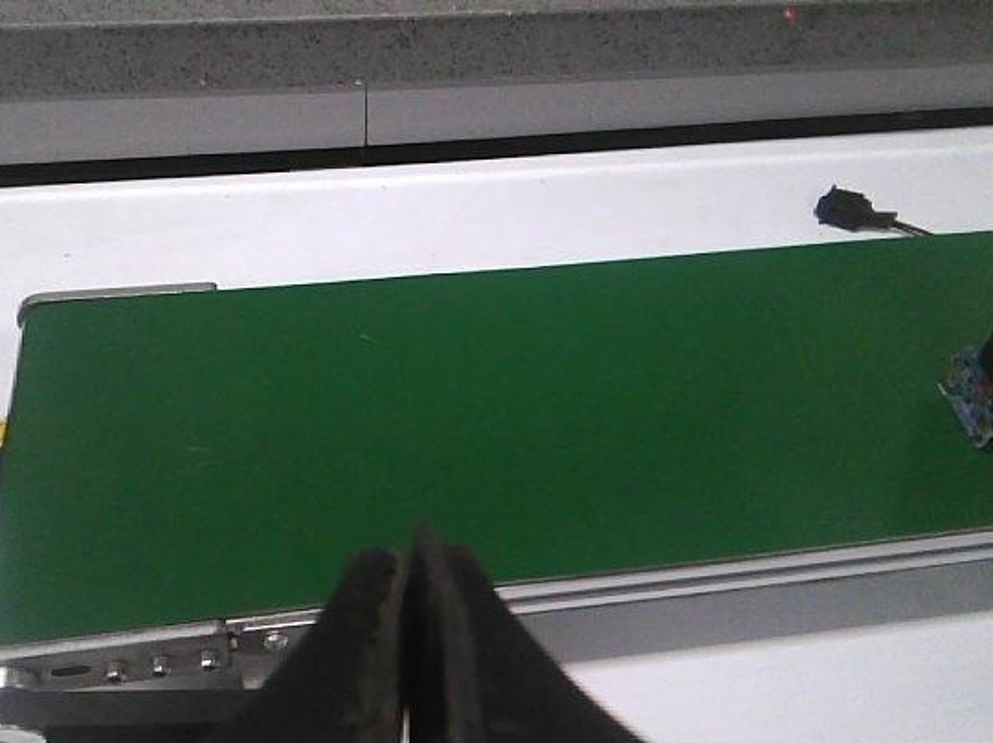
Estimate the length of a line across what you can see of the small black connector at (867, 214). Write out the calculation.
Actual span: about 6.5 cm
Edge pixels: (817, 202), (926, 229)
Apparent span = sqrt((926 - 817)^2 + (229 - 202)^2) = 112 px
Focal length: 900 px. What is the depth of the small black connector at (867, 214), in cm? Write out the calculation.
Depth = focal length * actual span / apparent span = 900 * 6.5 / 112 = 52.2 cm
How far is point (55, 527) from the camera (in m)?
0.305
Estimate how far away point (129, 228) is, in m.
0.500
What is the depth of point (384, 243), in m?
0.503
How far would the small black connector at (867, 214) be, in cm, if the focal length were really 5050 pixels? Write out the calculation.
Depth = focal length * actual span / apparent span = 5050 * 6.5 / 112 = 293.1 cm
